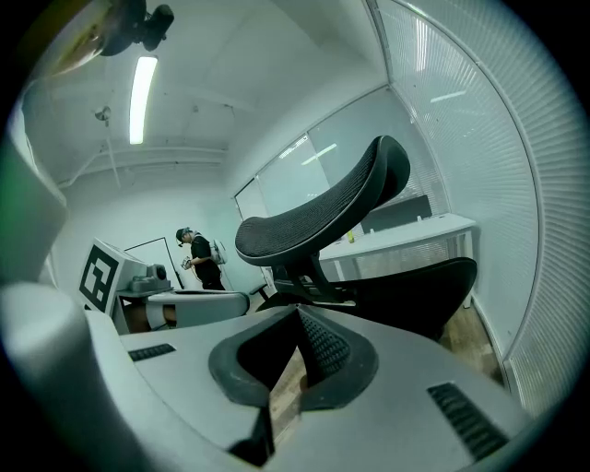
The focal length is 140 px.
How far does the camera sit from pixel (x=207, y=124)? Use feet. Tell me briefly.
7.0 ft.
If I drew a straight line from pixel (x=233, y=145) to pixel (x=417, y=260), how long would it be? Use feet. Tell me briefly.
Best guess: 13.4 ft.
Identify the one closer to the camera: pixel (x=316, y=128) or pixel (x=175, y=229). Tell me briefly.
Pixel (x=316, y=128) is nearer the lens.
Looking at this photo, what's the depth of pixel (x=417, y=260)? Use feet. Tell me briefly.
It's 4.7 ft away.
How far is pixel (x=314, y=178) from where the picture was taken? Use feet. Tell me briefly.
6.3 ft, roughly.
